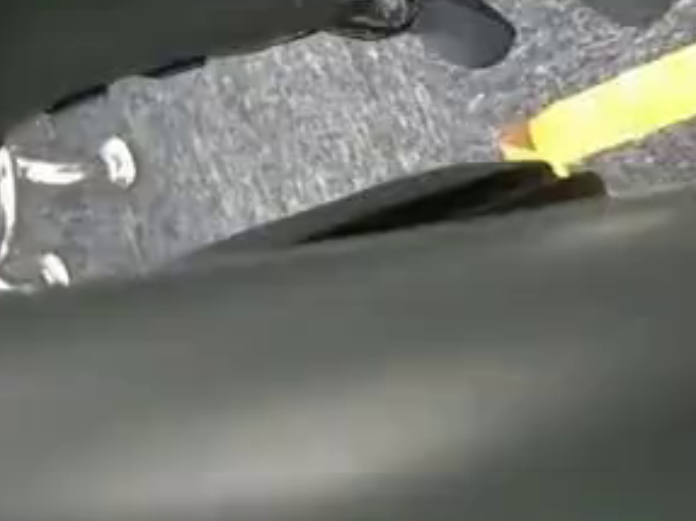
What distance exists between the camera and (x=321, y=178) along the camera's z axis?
2.533 ft

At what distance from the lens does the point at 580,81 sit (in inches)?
23.11

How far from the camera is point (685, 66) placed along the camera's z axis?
538mm

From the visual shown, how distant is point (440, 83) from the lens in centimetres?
67.1

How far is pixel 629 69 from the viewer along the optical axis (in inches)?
22.12

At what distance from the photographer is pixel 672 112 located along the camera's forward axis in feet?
1.797

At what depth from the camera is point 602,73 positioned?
0.576 meters

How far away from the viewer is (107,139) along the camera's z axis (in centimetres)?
94.6
